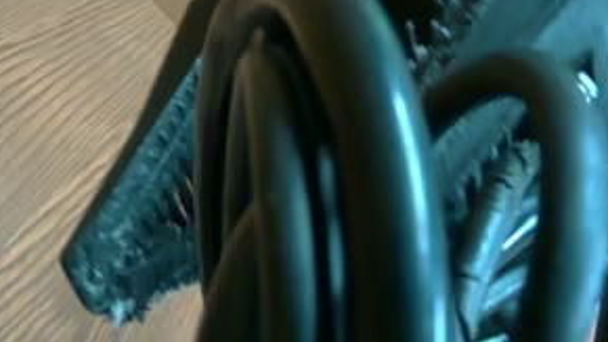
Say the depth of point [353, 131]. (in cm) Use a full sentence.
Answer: Point [353, 131] has a depth from the camera of 6.7 centimeters.
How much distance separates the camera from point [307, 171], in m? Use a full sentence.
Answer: In camera coordinates, point [307, 171] has a depth of 0.070 meters.
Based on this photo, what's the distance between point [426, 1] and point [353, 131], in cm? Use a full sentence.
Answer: The 3D distance between point [426, 1] and point [353, 131] comes to 7.4 centimeters.
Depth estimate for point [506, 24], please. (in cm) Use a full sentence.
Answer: Point [506, 24] sits 11.1 centimeters from the camera.
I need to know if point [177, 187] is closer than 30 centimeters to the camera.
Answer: Yes
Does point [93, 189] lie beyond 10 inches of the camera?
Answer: Yes
